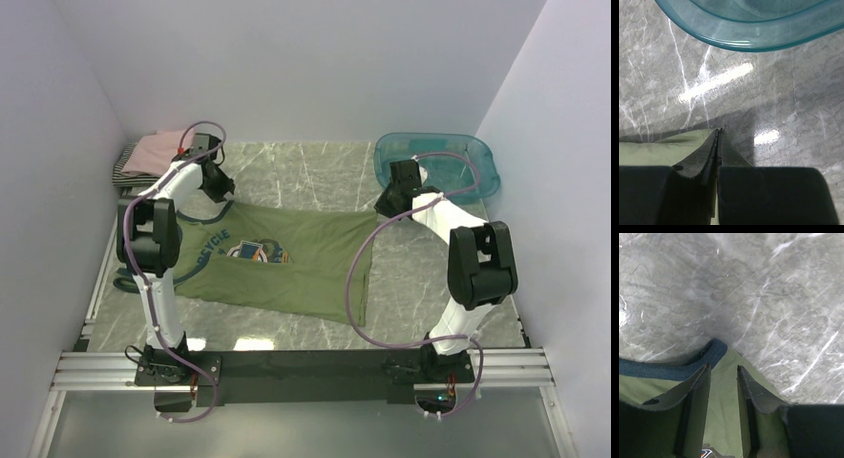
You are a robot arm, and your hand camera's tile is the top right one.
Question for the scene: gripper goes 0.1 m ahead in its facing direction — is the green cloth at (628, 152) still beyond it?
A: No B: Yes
A
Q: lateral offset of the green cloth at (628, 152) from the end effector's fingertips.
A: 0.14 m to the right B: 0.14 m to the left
B
